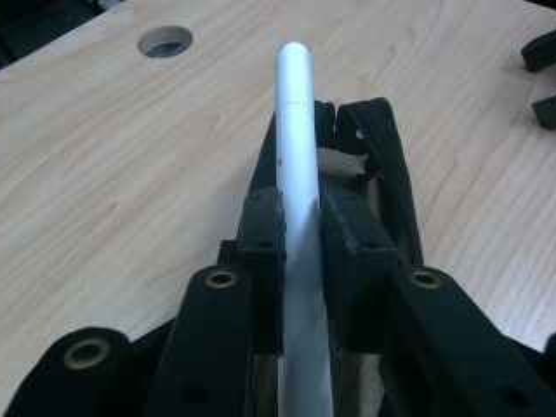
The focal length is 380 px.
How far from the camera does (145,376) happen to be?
0.07 metres

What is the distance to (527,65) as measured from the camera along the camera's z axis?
0.30 meters

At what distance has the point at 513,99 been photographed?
288 mm

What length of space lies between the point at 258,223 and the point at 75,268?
0.17m

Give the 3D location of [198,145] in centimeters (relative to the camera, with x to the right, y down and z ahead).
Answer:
(-5.6, -4.5, 26.5)

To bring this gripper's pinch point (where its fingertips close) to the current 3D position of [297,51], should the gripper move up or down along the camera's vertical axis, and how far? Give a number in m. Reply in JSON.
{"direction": "up", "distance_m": 0.067}

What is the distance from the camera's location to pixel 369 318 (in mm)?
81

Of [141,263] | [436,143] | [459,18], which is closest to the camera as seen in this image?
[141,263]

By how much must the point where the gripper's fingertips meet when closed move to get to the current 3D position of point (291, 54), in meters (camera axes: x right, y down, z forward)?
(-0.001, -0.065, 0.027)

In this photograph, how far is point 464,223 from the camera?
0.23 metres

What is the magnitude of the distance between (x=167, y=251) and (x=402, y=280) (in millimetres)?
171

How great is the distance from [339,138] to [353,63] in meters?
0.13

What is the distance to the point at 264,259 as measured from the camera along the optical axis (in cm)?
7.8

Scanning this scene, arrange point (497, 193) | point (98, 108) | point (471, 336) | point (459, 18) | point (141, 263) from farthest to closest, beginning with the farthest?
point (459, 18), point (98, 108), point (497, 193), point (141, 263), point (471, 336)

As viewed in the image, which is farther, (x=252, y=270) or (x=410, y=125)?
(x=410, y=125)

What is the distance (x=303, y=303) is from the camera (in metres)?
0.10

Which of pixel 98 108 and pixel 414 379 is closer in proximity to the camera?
pixel 414 379

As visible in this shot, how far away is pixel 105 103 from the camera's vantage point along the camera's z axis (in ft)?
0.95

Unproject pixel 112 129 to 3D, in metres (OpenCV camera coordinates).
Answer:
(-0.123, -0.058, 0.274)

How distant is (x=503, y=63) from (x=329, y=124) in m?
0.20

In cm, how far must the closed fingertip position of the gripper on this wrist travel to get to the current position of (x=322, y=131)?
11.6

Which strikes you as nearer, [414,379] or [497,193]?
[414,379]

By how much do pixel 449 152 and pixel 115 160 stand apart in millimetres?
229

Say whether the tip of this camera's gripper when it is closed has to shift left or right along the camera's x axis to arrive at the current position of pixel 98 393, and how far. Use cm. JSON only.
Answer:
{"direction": "left", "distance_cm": 3.1}

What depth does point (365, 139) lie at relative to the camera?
0.17 meters

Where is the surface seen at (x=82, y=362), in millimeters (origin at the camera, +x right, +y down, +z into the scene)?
(-31, 24, 58)

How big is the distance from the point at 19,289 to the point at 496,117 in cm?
33.1
